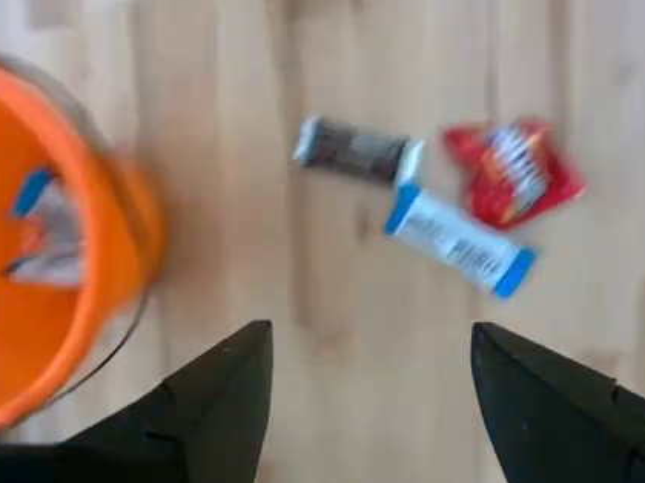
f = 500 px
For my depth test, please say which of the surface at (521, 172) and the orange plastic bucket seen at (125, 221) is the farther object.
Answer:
The surface at (521, 172), by depth.
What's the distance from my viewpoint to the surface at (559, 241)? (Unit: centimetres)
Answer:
The surface at (559, 241) sits about 30.8 cm away.
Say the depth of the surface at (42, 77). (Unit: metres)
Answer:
The depth is 0.341 m.
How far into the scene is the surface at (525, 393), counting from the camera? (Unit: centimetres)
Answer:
Around 8.1 cm.
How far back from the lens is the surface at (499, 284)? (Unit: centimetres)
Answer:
Around 30.6 cm.
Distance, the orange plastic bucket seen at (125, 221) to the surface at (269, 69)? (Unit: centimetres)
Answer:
Looks like 14.6 cm.
